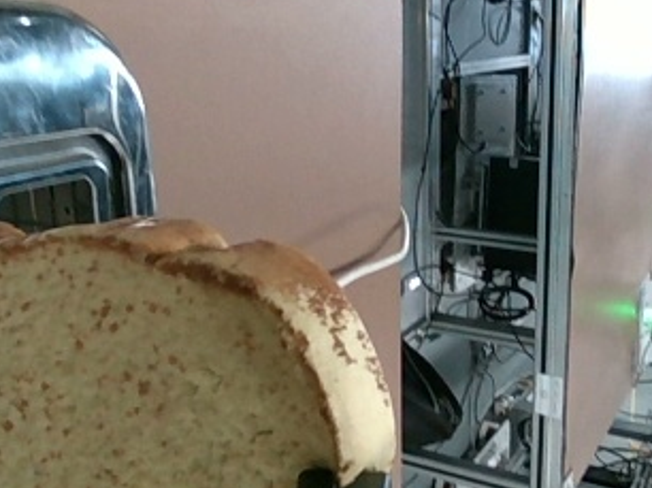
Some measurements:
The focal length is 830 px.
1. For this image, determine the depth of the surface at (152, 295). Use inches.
It's roughly 6.9 inches from the lens.
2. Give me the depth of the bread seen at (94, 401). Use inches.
7.5 inches or so.
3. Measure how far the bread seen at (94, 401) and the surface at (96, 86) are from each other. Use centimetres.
They're about 11.9 centimetres apart.
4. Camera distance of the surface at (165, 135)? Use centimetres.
It's roughly 55.4 centimetres from the lens.
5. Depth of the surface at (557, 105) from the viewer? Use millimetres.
Looks like 1351 millimetres.
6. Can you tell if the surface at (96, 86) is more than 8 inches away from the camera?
Yes
